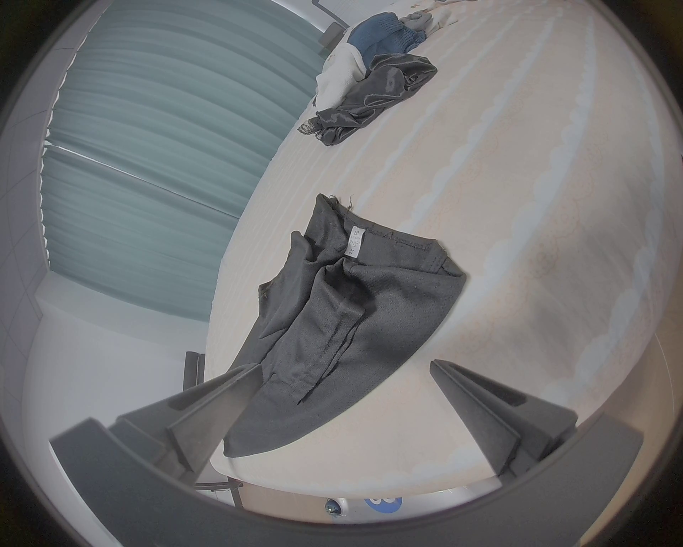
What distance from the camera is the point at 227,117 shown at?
3.247ft

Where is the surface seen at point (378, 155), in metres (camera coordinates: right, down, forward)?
(0.047, -0.148, 0.206)

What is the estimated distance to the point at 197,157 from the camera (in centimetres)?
108.7

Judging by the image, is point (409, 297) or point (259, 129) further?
point (259, 129)

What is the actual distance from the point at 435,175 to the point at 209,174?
5.755 feet

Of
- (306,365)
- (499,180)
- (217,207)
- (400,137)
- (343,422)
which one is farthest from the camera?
(217,207)

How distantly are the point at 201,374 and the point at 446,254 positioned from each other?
2.599 metres

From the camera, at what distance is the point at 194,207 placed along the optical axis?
132.1 cm

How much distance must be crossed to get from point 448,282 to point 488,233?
0.151 feet

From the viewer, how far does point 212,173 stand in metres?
1.218

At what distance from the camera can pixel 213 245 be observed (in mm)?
1624

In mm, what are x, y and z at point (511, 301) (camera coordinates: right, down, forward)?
(92, 15, 78)

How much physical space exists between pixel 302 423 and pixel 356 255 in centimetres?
18.2

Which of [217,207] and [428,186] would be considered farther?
[217,207]

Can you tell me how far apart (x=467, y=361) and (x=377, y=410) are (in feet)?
0.241

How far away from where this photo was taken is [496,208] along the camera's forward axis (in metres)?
0.094

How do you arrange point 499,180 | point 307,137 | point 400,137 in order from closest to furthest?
point 499,180
point 400,137
point 307,137

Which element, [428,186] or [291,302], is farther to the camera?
[291,302]

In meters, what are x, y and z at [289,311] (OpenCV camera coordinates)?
(-0.058, 0.042, 0.200)

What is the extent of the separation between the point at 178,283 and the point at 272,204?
2.063 meters

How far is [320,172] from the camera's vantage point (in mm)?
323

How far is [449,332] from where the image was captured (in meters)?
0.100

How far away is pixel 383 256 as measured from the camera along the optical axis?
6.17 inches
